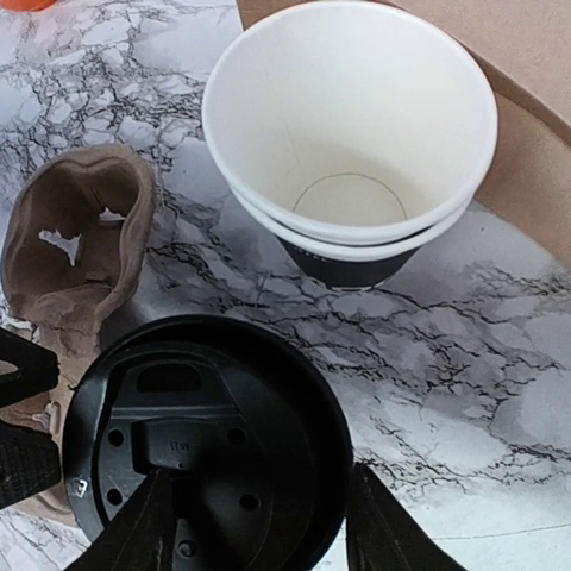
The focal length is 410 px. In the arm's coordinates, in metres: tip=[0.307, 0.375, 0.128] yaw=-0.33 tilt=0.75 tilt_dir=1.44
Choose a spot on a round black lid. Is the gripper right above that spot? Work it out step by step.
Round black lid: at (202, 397)
Spot straight below the gripper: (260, 490)
Error right in the picture: about -0.013 m
Error up in the picture: about 0.024 m
Picture right, in the arm's axes = (cos(yaw), sin(yaw)) = (cos(-0.33), sin(-0.33)) = (0.946, -0.324)
Picture up, in the arm's axes = (-sin(yaw), cos(yaw)) = (0.324, 0.946)
Move = error right * picture right + error up * picture up = -0.013 * (0.946, -0.324) + 0.024 * (0.324, 0.946) = (-0.005, 0.027) m
Goal = tip + move = (0.307, 0.375) + (-0.005, 0.027) = (0.302, 0.402) m
Length of the move = sqrt((-0.005)^2 + 0.027^2) = 0.027 m
Lined up (within 0.02 m)? 0.027 >= 0.02, so no
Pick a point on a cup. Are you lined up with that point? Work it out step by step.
Cup: at (351, 118)
Spot straight below the gripper: (260, 490)
Error right in the picture: about 0.035 m
Error up in the picture: about 0.137 m
Picture right, in the arm's axes = (cos(yaw), sin(yaw)) = (cos(-0.33), sin(-0.33)) = (0.946, -0.324)
Picture up, in the arm's axes = (-sin(yaw), cos(yaw)) = (0.324, 0.946)
Move = error right * picture right + error up * picture up = 0.035 * (0.946, -0.324) + 0.137 * (0.324, 0.946) = (0.077, 0.118) m
Goal = tip + move = (0.307, 0.375) + (0.077, 0.118) = (0.384, 0.493) m
Length of the move = sqrt(0.077^2 + 0.118^2) = 0.141 m
Lined up (within 0.02 m)? 0.141 >= 0.02, so no
